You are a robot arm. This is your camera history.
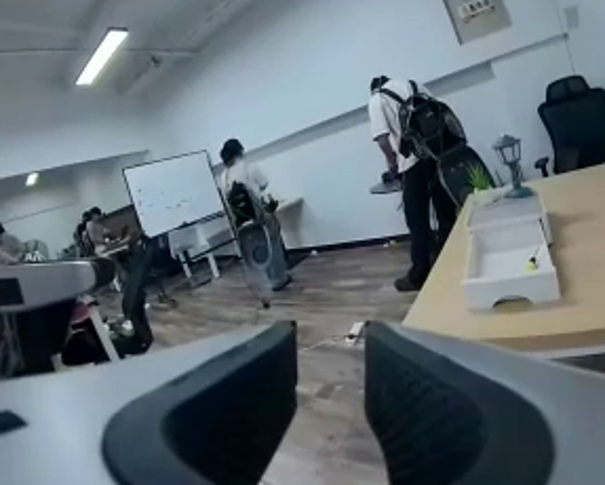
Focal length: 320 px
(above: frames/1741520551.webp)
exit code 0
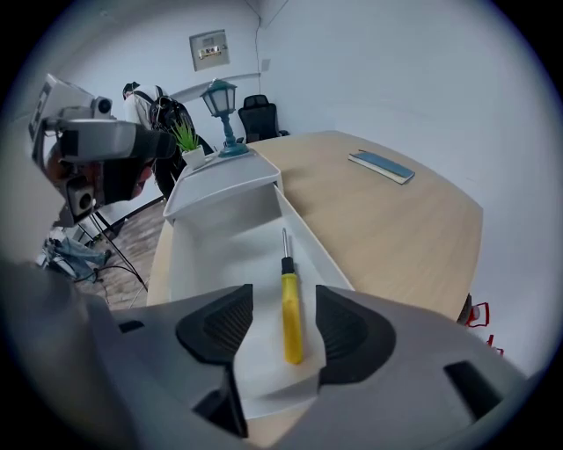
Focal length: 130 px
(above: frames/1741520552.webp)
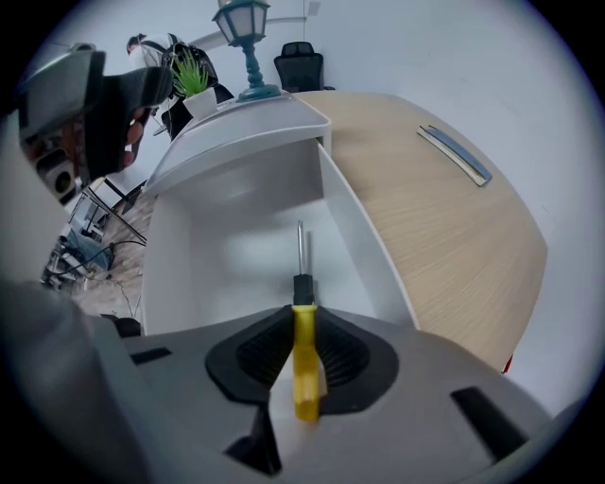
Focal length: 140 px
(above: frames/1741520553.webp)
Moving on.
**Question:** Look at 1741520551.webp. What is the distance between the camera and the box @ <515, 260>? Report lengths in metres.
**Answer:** I'd estimate 0.64 m.

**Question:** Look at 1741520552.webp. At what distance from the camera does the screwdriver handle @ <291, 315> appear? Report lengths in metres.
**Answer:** Close to 0.12 m.

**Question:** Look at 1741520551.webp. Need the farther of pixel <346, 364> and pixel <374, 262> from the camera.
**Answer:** Pixel <374, 262> is further away.

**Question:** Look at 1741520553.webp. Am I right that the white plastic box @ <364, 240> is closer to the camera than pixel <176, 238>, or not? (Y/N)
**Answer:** Y.

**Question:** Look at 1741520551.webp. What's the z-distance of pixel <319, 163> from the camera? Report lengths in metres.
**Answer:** 3.47 m.

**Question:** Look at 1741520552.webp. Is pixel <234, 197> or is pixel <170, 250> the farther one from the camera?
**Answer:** Pixel <170, 250> sits farther back.

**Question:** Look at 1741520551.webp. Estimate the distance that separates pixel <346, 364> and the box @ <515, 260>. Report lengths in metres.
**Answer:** Estimated: 1.35 m.

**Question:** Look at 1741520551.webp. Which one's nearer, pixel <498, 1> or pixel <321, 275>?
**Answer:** I'd say pixel <498, 1>.

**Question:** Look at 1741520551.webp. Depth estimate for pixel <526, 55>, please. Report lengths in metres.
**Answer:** Looks like 1.85 m.

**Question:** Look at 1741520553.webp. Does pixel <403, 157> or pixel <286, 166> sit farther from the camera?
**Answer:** The farther one is pixel <403, 157>.

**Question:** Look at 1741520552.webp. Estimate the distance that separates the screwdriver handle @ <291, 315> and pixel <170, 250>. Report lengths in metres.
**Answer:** 0.26 m

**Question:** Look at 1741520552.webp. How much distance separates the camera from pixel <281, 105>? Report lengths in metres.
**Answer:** The depth is 1.38 m.

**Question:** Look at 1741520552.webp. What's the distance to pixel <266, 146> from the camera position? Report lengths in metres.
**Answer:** Close to 0.64 m.

